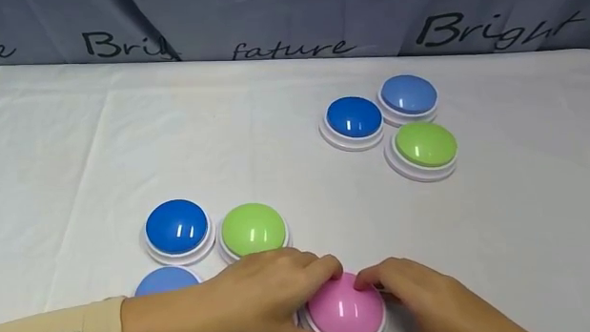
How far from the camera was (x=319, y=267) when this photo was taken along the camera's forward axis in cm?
43.4

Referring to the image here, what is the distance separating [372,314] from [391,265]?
5.8 cm

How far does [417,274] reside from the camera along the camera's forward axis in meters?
0.449

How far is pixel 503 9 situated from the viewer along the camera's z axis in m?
0.683

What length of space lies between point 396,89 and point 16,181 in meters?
0.544

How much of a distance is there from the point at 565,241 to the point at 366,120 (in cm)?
25.8

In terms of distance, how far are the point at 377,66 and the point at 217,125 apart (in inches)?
10.85

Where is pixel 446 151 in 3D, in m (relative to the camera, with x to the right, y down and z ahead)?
(0.187, -0.023, 0.611)

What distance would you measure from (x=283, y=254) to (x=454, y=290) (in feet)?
0.483

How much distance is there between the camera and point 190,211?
1.756 feet

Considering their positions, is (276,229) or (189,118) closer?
(276,229)

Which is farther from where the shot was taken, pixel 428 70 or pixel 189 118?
pixel 428 70

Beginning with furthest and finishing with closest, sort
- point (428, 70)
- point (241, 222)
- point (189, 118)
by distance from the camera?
point (428, 70)
point (189, 118)
point (241, 222)

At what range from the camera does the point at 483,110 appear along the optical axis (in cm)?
67.7

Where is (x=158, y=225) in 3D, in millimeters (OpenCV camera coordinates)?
(-161, 79, 528)

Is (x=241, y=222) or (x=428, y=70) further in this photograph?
(x=428, y=70)

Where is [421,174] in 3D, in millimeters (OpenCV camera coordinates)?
(154, 9, 605)

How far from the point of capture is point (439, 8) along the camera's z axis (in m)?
0.670

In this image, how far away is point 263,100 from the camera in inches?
26.05

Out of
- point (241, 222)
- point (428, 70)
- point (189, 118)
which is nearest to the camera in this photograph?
point (241, 222)

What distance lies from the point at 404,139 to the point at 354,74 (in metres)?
0.160

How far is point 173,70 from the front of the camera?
27.43 inches

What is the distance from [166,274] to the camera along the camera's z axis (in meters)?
0.490
